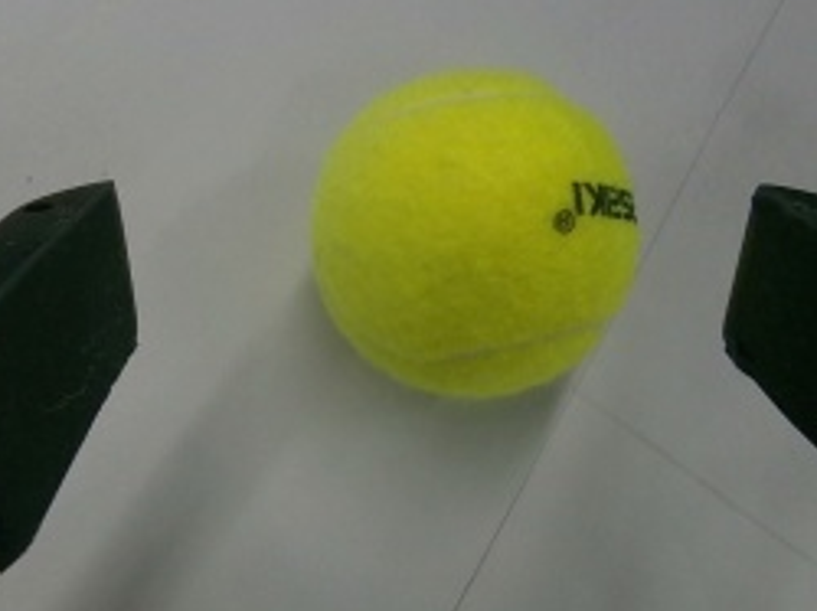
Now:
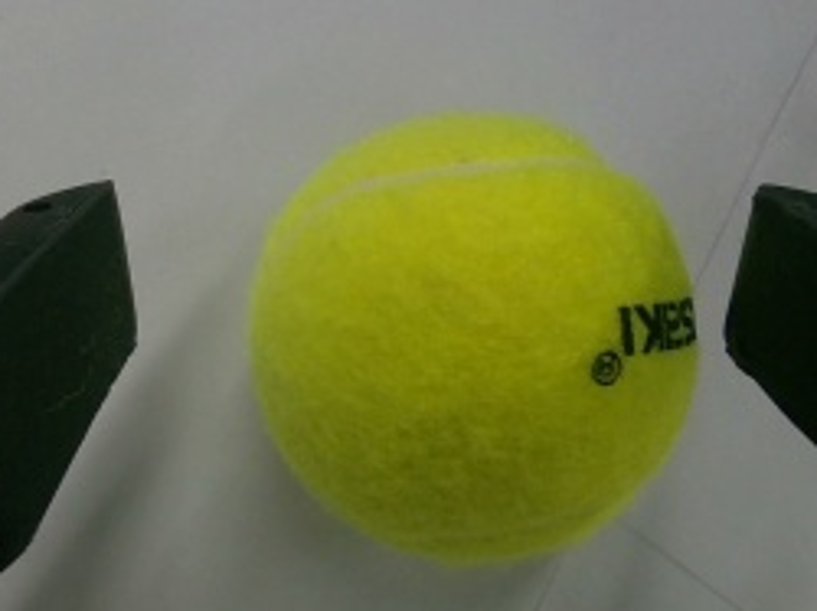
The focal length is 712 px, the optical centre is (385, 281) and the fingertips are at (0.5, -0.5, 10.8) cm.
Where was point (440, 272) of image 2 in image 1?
[450, 158]
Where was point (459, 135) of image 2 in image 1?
[461, 77]
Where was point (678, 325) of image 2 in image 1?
[617, 203]
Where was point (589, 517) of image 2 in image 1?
[560, 342]
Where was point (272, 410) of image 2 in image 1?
[332, 270]
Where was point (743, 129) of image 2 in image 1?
[698, 109]
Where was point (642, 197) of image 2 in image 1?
[592, 119]
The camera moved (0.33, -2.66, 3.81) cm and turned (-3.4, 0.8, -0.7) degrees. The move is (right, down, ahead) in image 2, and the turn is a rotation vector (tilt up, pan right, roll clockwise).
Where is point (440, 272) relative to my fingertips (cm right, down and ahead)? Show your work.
In image 1: (450, 158)
Lens distortion: small
Corrected for the turn = (450, 158) rotated by (3.4, -0.8, 0.7) degrees = (442, 115)
Shift in y = 115 - 272 = -157 px
Pixels from centre = 115 - 281 = -166 px
Depth = (focal length * move down - pixels from centre * move ahead) / shift = (712 * (-2.66) - (-166) * 3.81) / (-157) = (-1893.92 - (-632.46)) / (-157) = -1261.46 / (-157) = 8.0 cm
Right of the camera = (x - centre x) * depth / focal length = (440 - 385) * 8.0 / 712 = 0.6 cm
Down from the camera = (y - centre y) * depth / focal length = (272 - 281) * 8.0 / 712 = -0.1 cm
Offset = (right, down, depth) - fingertips = (0.6, -0.1, 8.0) - (0.5, -0.5, 10.8) = (0.1, 0.4, -2.8) cm
Would the fingertips close on that exact spot? maybe
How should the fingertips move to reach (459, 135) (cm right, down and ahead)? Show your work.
In image 1: (461, 77)
Lens distortion: small
Corrected for the turn = (461, 77) rotated by (3.4, -0.8, 0.7) degrees = (455, 32)
Shift in y = 32 - 135 = -103 px
Pixels from centre = 32 - 281 = -249 px
Depth = (focal length * move down - pixels from centre * move ahead) / shift = (712 * (-2.66) - (-249) * 3.81) / (-103) = (-1893.92 - (-948.69)) / (-103) = -945.23 / (-103) = 9.2 cm
Right of the camera = (x - centre x) * depth / focal length = (459 - 385) * 9.2 / 712 = 1.0 cm
Down from the camera = (y - centre y) * depth / focal length = (135 - 281) * 9.2 / 712 = -1.9 cm
Offset = (right, down, depth) - fingertips = (1.0, -1.9, 9.2) - (0.5, -0.5, 10.8) = (0.5, -1.4, -1.6) cm
Would the fingertips close on that exact spot? no
